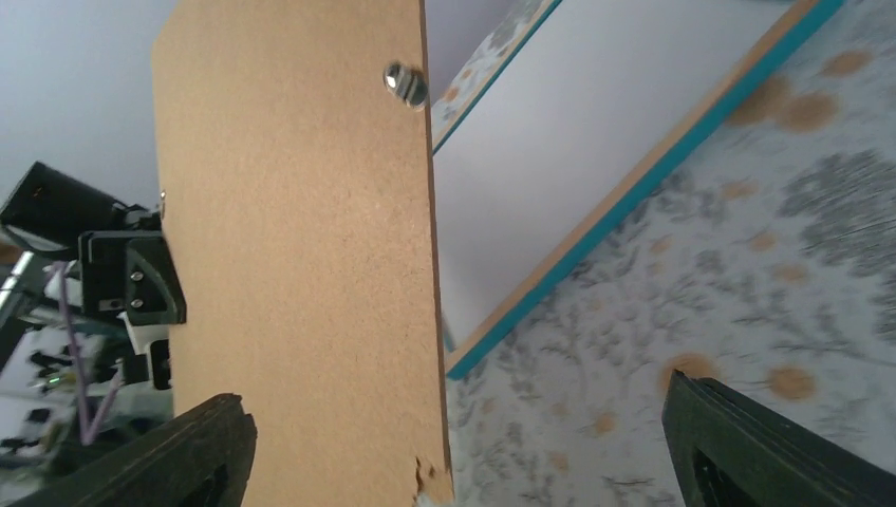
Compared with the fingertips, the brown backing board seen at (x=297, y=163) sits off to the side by 6 cm left.
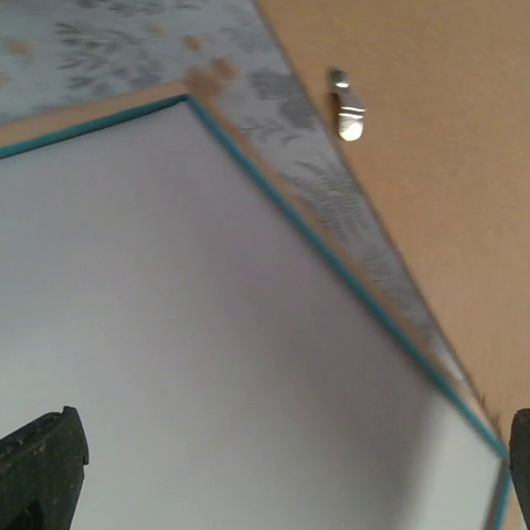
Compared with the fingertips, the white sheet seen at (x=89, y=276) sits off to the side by 12 cm left.
